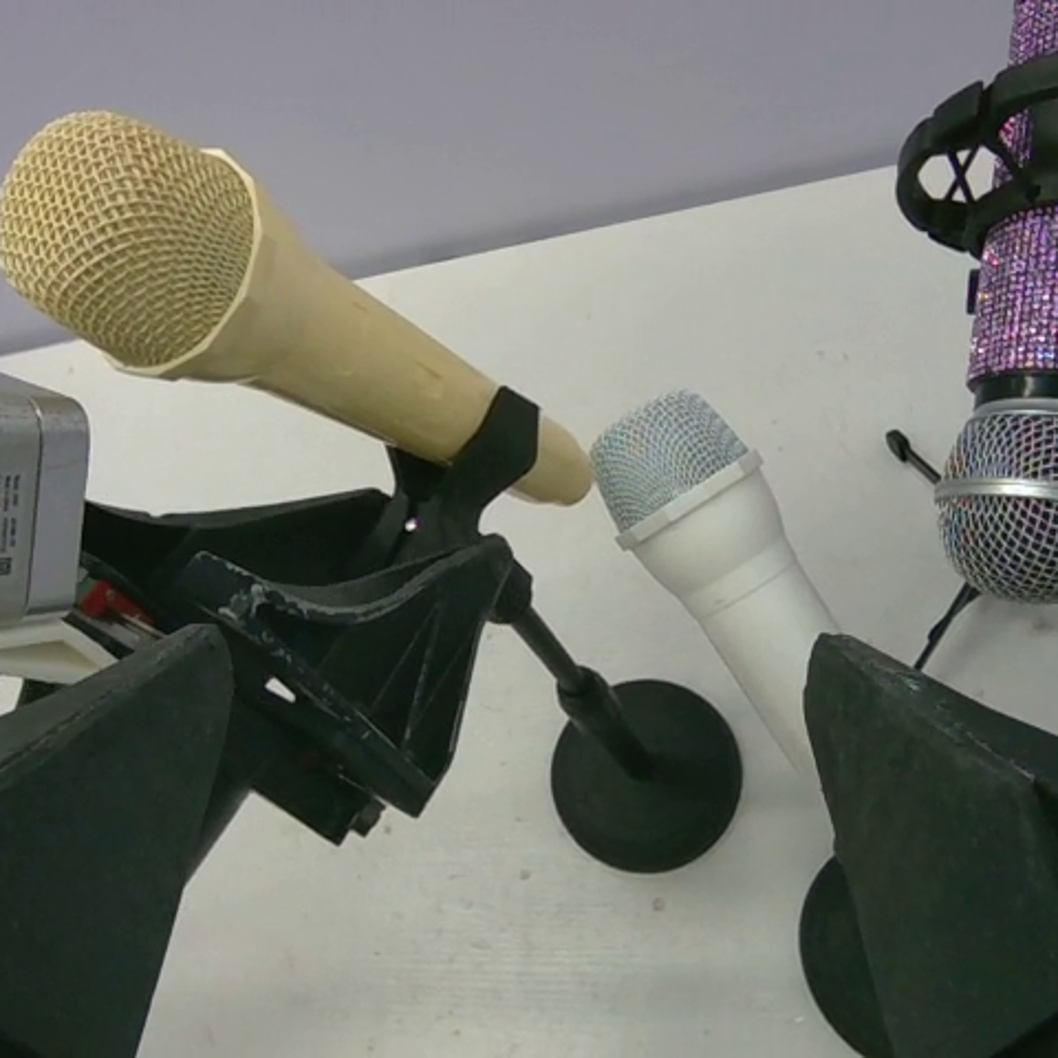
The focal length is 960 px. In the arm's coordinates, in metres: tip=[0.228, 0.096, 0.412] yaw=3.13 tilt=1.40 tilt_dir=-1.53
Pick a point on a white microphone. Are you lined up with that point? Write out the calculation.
White microphone: at (686, 490)
Going straight down, the gripper lands at: (765, 940)
Offset right in the picture ≈ 0.018 m (as if seen from straight overhead; perspective puts the point's pixel left of the landing spot)
Offset up in the picture ≈ 0.084 m
Picture right, in the arm's axes = (cos(yaw), sin(yaw)) = (cos(3.13), sin(3.13)) = (-1.000, 0.012)
Picture up, in the arm's axes = (-sin(yaw), cos(yaw)) = (-0.012, -1.000)
Move = offset right * picture right + offset up * picture up = 0.018 * (-1.000, 0.012) + 0.084 * (-0.012, -1.000) = (-0.019, -0.084) m
Goal = tip + move = (0.228, 0.096) + (-0.019, -0.084) = (0.209, 0.012) m
Length of the move = sqrt((-0.019)^2 + (-0.084)^2) = 0.086 m
Lined up (within 0.02 m)? 0.086 >= 0.02, so no
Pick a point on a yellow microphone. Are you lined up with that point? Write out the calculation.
Yellow microphone: at (153, 252)
Going straight down, the gripper lands at: (765, 940)
Offset right in the picture ≈ -0.061 m
Offset up in the picture ≈ 0.074 m
Picture right, in the arm's axes = (cos(yaw), sin(yaw)) = (cos(3.13), sin(3.13)) = (-1.000, 0.012)
Picture up, in the arm's axes = (-sin(yaw), cos(yaw)) = (-0.012, -1.000)
Move = offset right * picture right + offset up * picture up = -0.061 * (-1.000, 0.012) + 0.074 * (-0.012, -1.000) = (0.060, -0.075) m
Goal = tip + move = (0.228, 0.096) + (0.060, -0.075) = (0.288, 0.021) m
Length of the move = sqrt(0.060^2 + (-0.075)^2) = 0.096 m
Lined up (within 0.02 m)? 0.096 >= 0.02, so no
